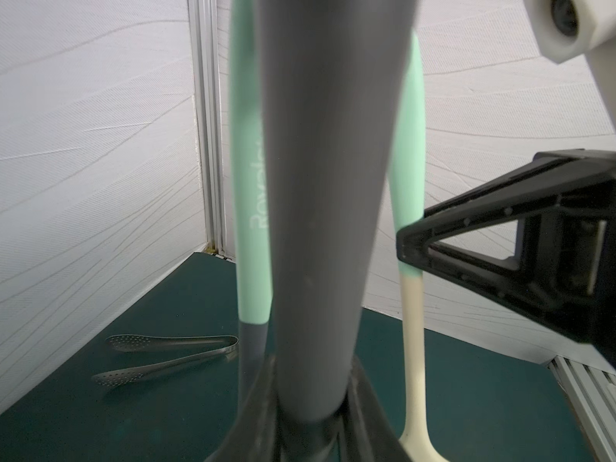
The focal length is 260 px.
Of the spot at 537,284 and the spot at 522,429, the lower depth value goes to the spot at 537,284.
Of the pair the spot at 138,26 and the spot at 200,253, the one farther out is the spot at 200,253.
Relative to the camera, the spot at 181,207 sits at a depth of 50.0 cm.
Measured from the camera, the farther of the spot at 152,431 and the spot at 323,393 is the spot at 152,431.
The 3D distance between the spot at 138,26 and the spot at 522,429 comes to 73.3 cm.
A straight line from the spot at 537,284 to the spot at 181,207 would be 52.3 cm long.
